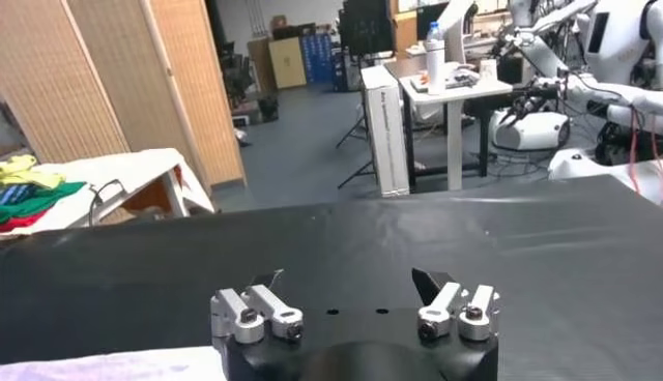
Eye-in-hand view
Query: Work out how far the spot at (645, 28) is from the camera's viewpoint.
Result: 135 centimeters
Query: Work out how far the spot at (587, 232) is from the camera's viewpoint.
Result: 46 centimeters
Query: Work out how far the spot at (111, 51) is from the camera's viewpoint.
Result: 207 centimeters
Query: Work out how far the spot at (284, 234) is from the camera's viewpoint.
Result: 58 centimeters
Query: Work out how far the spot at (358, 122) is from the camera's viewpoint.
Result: 388 centimeters
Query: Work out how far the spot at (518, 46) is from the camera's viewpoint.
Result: 227 centimeters
